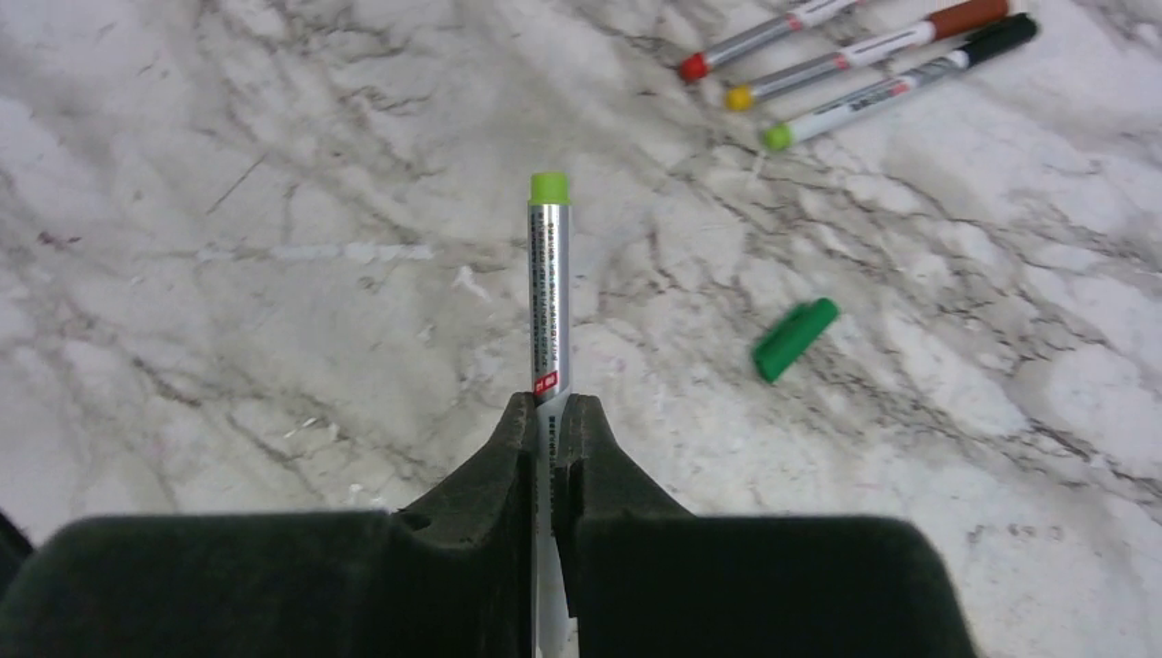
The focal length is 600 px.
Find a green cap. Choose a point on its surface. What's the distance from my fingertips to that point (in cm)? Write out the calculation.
Where the fingertips would meet: pixel (558, 406), depth ≈ 14.9 cm
Green cap: pixel (809, 318), depth ≈ 23.7 cm
Forward = object depth - fingertip depth = 23.7 - 14.9 = 8.8 cm
Right of the fingertips ≈ 9.6 cm
Down from the fingertips ≈ -2.4 cm
Distance = √(forward² + right² + down²) = √(8.8² + 9.6² + (-2.4)²) = 13.2 cm
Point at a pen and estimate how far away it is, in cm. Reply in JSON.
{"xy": [1006, 34], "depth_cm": 26.4}
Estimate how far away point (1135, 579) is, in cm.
24.5
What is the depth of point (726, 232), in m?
0.249
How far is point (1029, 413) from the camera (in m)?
0.251
